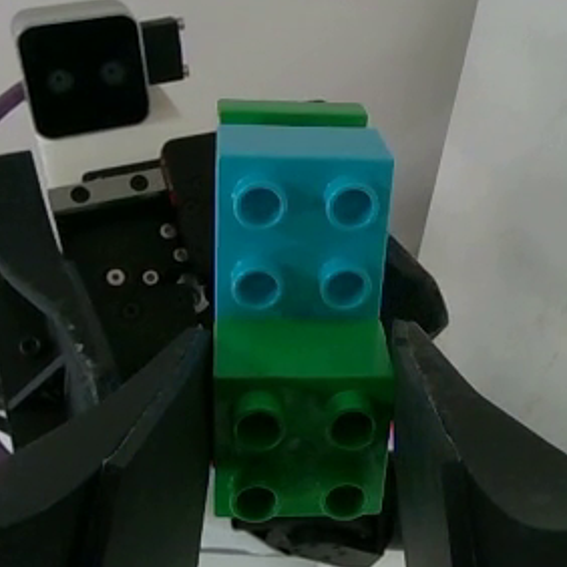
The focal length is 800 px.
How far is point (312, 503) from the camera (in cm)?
14.3
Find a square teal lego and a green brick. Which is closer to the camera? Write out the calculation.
Square teal lego: pixel (304, 192), depth ≈ 14.0 cm
Green brick: pixel (234, 111), depth ≈ 16.3 cm
Compare the depths: 14.0 < 16.3
Closer: square teal lego
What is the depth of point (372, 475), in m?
0.141
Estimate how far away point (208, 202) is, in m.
0.267
